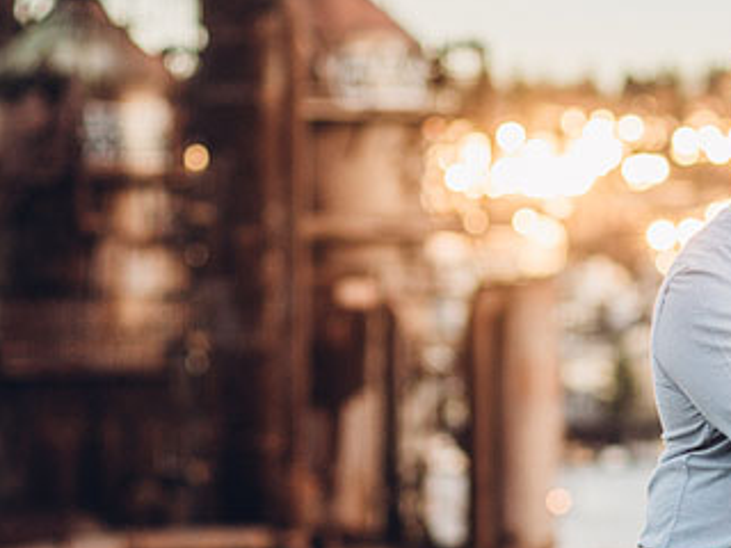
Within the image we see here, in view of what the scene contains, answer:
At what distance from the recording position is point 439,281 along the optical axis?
30.9m

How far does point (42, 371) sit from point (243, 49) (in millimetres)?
6165

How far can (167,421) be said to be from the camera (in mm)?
29041

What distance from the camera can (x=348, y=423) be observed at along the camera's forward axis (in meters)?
28.4

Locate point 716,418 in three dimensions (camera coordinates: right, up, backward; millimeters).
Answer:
(759, -315, -3918)

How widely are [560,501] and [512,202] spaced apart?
8612 mm

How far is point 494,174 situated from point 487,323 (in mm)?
4122

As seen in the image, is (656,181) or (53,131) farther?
(53,131)

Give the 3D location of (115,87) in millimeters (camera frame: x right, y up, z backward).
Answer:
(-4193, 3139, -31698)

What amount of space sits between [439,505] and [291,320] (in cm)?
792

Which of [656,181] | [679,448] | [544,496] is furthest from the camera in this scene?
[544,496]

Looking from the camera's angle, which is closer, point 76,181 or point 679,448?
point 679,448

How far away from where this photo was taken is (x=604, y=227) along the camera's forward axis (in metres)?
29.7

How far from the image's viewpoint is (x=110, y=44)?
106 feet

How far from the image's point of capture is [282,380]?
27336mm

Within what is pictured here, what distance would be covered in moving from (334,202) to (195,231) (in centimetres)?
256

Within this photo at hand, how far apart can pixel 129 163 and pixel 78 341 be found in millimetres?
3098

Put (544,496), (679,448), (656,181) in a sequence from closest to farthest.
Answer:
(679,448), (656,181), (544,496)

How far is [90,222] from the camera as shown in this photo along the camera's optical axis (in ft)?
98.5

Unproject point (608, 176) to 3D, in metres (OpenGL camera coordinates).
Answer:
(2.97, 1.19, -22.26)

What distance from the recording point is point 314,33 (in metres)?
30.2

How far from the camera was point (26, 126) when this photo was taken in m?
31.1

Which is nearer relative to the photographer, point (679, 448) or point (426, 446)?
point (679, 448)
